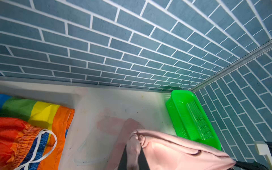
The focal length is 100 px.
How far does the camera sit from the rainbow-striped shorts at column 29, row 124? About 0.259m.
Depth of pixel column 208, row 113 from the viewer? About 0.735m.
what is distance between the rainbow-striped shorts at column 29, row 124 and pixel column 214, row 56 About 0.811m.
Which is closer to the camera if you compare pixel column 216, row 84 and pixel column 36, row 14? Pixel column 36, row 14.
Distance of pixel column 91, row 127 from the lens? About 0.399m.
Which one is less deep in the scene, pixel column 187, row 47 or pixel column 214, row 56? Pixel column 187, row 47.
